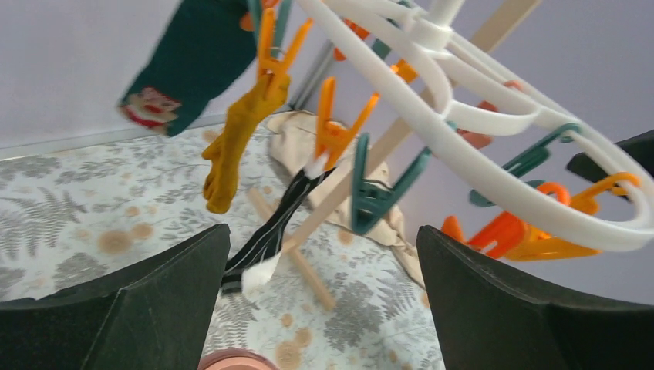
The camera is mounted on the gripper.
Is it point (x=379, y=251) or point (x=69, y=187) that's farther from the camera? point (x=379, y=251)
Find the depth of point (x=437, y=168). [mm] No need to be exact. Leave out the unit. 754
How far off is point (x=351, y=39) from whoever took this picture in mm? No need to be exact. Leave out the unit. 177
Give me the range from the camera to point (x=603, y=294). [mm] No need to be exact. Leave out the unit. 622
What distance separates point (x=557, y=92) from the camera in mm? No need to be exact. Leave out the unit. 580
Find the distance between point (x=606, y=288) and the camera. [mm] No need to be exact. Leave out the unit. 617
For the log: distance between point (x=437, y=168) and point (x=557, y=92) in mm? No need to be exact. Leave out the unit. 264
